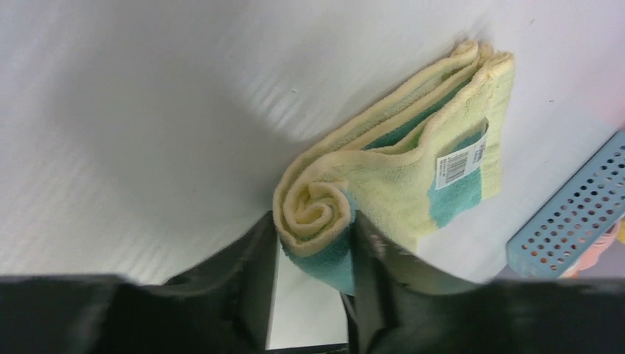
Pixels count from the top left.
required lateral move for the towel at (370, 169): right
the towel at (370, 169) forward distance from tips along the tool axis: 1.7 centimetres
